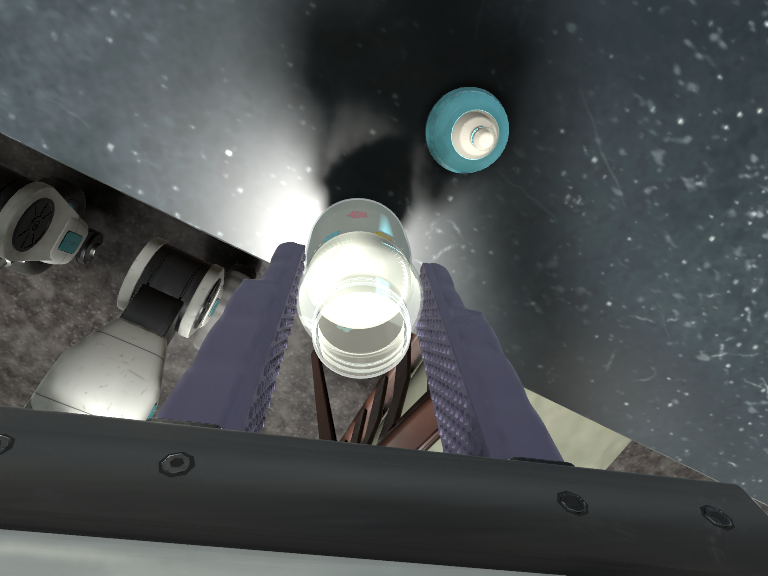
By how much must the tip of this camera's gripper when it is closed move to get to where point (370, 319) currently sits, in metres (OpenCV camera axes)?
(0.004, 0.018, 0.007)

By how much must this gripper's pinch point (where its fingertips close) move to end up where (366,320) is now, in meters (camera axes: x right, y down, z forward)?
(0.002, 0.018, 0.007)

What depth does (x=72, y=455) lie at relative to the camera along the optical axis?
0.217 ft

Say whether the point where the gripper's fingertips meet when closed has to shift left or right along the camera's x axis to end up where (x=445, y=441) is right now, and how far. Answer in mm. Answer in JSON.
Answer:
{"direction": "right", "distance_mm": 27}

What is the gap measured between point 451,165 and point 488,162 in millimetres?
19

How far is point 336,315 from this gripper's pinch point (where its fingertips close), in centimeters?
2.0

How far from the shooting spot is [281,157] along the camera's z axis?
0.265m

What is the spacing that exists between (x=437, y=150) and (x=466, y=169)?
0.018 metres

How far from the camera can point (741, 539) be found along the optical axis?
7.3cm

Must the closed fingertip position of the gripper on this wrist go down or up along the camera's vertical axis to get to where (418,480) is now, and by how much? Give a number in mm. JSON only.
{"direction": "down", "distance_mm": 33}

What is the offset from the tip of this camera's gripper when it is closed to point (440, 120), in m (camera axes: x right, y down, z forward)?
(0.039, -0.081, 0.037)

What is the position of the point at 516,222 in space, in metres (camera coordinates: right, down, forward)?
(0.078, -0.038, 0.284)

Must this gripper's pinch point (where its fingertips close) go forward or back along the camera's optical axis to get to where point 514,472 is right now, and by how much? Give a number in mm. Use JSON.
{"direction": "back", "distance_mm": 130}

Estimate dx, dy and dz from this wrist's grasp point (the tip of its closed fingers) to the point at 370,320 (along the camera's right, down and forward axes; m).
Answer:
(0.004, 0.018, 0.007)

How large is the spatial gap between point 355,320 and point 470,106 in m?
0.121

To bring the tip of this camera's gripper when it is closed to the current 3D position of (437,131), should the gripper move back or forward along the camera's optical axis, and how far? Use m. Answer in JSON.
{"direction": "forward", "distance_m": 0.039}

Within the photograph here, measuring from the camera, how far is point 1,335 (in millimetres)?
1192

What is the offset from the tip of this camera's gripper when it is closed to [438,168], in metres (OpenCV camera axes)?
(0.040, -0.063, 0.063)

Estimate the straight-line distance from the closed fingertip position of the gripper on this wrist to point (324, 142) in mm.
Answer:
96

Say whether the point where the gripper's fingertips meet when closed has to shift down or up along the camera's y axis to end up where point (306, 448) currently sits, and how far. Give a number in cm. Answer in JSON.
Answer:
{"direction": "down", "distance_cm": 2.9}
